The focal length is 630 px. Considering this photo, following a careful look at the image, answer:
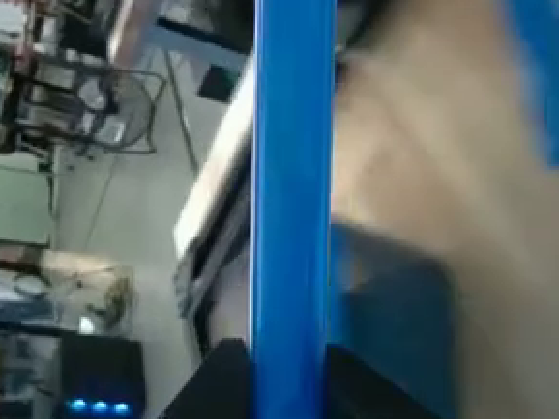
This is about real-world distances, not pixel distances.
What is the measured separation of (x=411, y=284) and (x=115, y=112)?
13.464ft

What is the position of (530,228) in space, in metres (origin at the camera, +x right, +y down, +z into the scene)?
(0.120, 0.010, 0.308)

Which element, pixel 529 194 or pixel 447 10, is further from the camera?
pixel 447 10

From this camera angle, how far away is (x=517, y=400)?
0.29m

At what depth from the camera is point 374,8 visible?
0.50 m

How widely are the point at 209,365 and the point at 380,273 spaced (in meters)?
0.33

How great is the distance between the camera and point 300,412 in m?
0.09

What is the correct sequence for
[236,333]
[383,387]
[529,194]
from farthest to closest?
[236,333] > [529,194] > [383,387]

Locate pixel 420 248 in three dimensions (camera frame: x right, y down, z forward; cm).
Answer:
(8.4, 2.4, 38.1)

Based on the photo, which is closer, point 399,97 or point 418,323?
point 418,323

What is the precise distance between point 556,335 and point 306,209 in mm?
227

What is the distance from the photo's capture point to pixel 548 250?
295 mm

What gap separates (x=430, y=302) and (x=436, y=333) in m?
0.02

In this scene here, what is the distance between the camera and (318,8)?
0.10 metres

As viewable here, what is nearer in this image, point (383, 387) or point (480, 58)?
point (383, 387)

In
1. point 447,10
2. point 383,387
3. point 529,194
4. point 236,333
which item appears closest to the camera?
point 383,387

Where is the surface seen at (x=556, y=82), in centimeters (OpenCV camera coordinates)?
(13.1, -6.0, 31.3)

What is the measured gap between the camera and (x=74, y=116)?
420.1 cm

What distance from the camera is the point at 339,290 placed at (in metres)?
0.45

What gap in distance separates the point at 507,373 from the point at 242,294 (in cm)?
30.9

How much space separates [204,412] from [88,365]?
11.622ft

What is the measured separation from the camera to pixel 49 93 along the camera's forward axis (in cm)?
411.4

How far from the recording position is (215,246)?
66.3 cm
